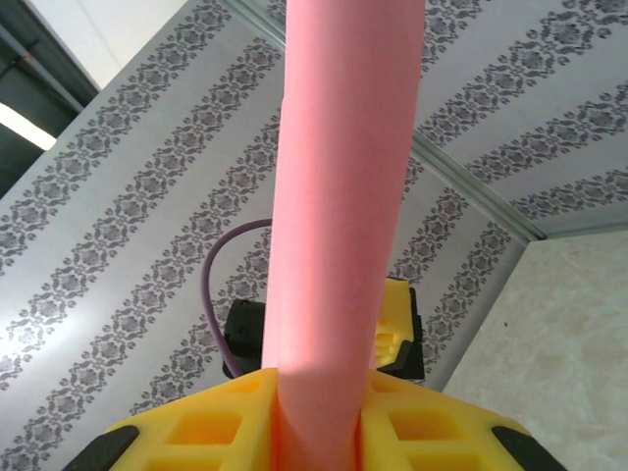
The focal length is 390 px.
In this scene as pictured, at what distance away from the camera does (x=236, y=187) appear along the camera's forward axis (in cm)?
79.2

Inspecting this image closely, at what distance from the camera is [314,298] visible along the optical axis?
0.065 m

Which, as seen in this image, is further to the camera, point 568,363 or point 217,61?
point 217,61

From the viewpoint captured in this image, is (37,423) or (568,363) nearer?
(568,363)

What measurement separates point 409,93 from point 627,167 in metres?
0.725

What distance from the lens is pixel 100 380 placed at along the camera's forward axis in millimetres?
703

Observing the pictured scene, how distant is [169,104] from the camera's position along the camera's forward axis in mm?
790

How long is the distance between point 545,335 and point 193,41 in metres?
0.897

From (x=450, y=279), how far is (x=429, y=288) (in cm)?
5.6

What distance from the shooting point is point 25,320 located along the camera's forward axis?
0.689m

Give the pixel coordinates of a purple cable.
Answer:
[205,285]

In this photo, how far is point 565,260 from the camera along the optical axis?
2.436 ft

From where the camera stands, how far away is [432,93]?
713 millimetres

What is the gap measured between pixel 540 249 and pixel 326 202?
36.05 inches

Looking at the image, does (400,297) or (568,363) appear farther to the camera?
(568,363)

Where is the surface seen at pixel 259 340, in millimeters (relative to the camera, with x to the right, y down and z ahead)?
(-46, 84, 320)

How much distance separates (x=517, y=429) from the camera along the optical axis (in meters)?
0.062

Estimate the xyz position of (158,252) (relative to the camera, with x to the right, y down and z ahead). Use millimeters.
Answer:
(-303, 25, 749)
